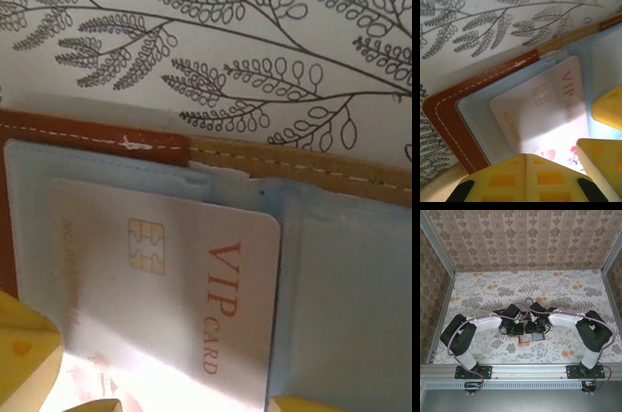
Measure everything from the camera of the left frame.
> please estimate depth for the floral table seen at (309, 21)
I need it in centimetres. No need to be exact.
8 cm
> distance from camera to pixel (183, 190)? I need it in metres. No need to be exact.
0.09 m
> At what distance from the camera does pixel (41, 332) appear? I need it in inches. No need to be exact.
4 in
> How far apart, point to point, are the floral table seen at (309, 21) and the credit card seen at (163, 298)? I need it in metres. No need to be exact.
0.06 m
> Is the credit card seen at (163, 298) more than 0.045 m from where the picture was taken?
yes
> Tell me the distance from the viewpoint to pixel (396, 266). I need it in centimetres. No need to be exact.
8 cm
